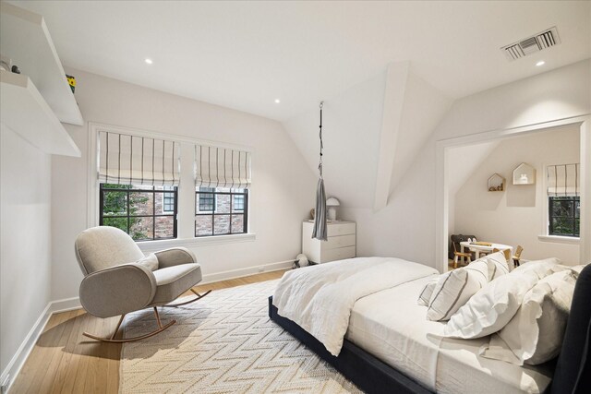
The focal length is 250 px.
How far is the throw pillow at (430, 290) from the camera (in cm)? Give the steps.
Opposite edges: (441, 274), (426, 306)
True size ≈ 23.9 cm
Size in the image = √((441 − 426)² + (306 − 274)²) = 35 px
Depth = focal length × true size ÷ size in the image = 250 × 23.9 ÷ 35 = 170.7 cm
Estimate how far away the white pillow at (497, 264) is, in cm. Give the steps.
Opposite edges: (493, 252), (500, 276)
True size ≈ 17.1 cm
Size in the image = √((500 − 493)² + (276 − 252)²) = 25 px
Depth = focal length × true size ÷ size in the image = 250 × 17.1 ÷ 25 = 171.0 cm
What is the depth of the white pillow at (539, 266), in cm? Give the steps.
Opposite edges: (510, 273), (562, 265)
True size ≈ 33.2 cm
Size in the image = √((562 − 510)² + (273 − 265)²) = 53 px
Depth = focal length × true size ÷ size in the image = 250 × 33.2 ÷ 53 = 156.6 cm
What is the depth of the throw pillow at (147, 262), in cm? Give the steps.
Opposite edges: (138, 265), (155, 255)
True size ≈ 21.6 cm
Size in the image = √((155 − 138)² + (265 − 255)²) = 20 px
Depth = focal length × true size ÷ size in the image = 250 × 21.6 ÷ 20 = 270.0 cm
